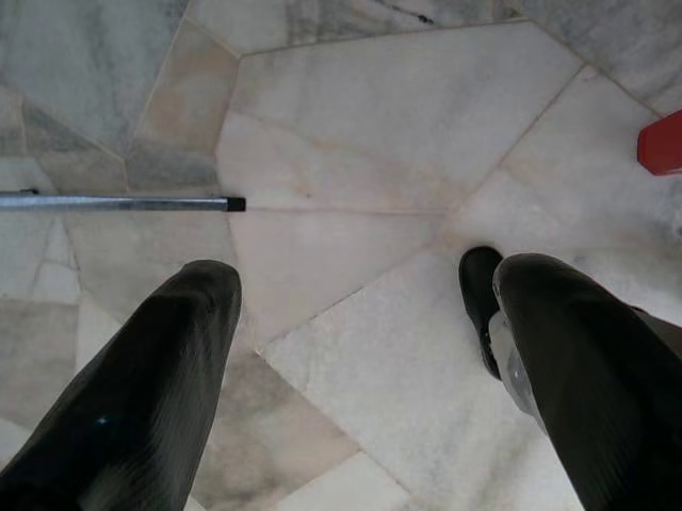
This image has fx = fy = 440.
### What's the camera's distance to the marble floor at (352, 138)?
approximately 64.2 cm

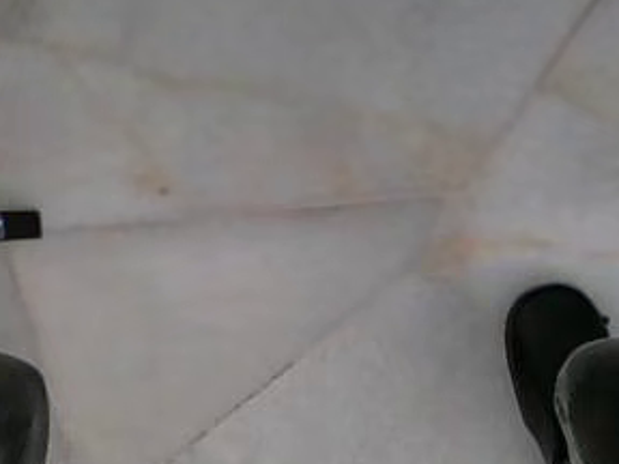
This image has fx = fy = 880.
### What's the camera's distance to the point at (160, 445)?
approximately 66.6 cm

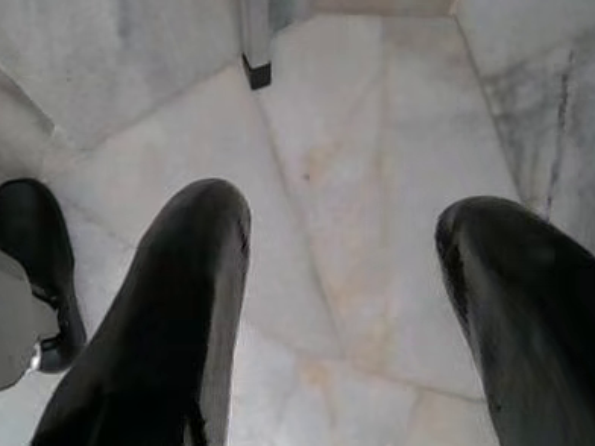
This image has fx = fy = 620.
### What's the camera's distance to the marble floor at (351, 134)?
approximately 66.9 cm

